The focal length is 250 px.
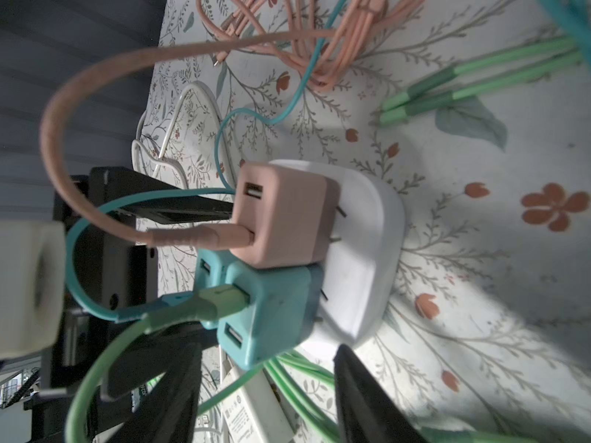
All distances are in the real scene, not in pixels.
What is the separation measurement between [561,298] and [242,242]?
12.0 cm

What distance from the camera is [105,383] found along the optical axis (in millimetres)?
104

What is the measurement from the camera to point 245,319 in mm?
105

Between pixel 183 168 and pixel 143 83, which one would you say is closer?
pixel 183 168

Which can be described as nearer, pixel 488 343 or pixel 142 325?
pixel 142 325

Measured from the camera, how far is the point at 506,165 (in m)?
0.11

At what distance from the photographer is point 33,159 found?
1.247ft

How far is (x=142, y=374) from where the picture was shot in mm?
112

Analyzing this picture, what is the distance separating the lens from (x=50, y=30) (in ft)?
1.05

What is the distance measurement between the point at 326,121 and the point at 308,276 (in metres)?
0.10

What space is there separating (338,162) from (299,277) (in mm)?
81

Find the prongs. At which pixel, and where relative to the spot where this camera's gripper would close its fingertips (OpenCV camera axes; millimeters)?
(340, 211), offset (33, -53, 33)

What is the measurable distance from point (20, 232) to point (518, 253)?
0.17 m

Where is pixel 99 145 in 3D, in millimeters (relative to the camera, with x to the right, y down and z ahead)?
(-375, -136, 434)

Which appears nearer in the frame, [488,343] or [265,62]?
[488,343]

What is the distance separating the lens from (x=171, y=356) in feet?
0.39

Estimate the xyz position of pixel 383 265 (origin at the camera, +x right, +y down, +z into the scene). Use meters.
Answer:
(0.040, 0.019, 0.123)

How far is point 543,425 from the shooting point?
107 mm
